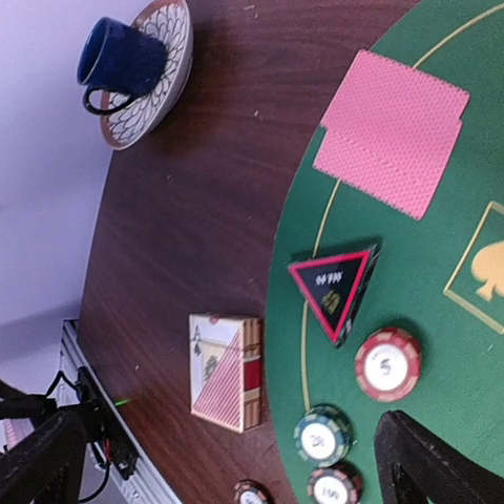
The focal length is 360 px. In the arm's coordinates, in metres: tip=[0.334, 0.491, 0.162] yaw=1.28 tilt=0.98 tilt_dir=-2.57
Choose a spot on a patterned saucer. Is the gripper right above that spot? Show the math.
Patterned saucer: pixel (168, 41)
Spot straight below the gripper: (399, 368)
Offset right in the picture ~ -0.226 m
Offset up in the picture ~ 0.356 m
Picture right, in the arm's axes = (cos(yaw), sin(yaw)) = (cos(1.28), sin(1.28)) = (0.287, 0.958)
Picture up, in the arm's axes = (-sin(yaw), cos(yaw)) = (-0.958, 0.287)
Move = offset right * picture right + offset up * picture up = -0.226 * (0.287, 0.958) + 0.356 * (-0.958, 0.287) = (-0.406, -0.114) m
Target = tip + move = (0.334, 0.491) + (-0.406, -0.114) = (-0.072, 0.377) m
Distance to move = sqrt((-0.406)**2 + (-0.114)**2) = 0.422 m
Lined up (within 0.02 m)? 0.422 >= 0.02, so no
